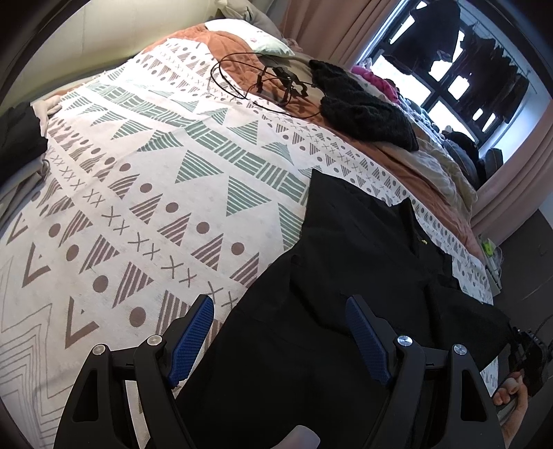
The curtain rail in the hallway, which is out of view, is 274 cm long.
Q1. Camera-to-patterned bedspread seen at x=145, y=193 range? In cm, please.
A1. 20.6

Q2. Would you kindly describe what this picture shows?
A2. A gripper is held over a bed with a patterned cover and a dark garment spread out on it, while more dark clothes hang near a window in the background.

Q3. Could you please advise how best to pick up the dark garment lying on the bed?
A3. Pinch a fold or edge gently

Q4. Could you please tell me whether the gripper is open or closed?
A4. Open

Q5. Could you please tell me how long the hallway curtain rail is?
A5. 274 cm

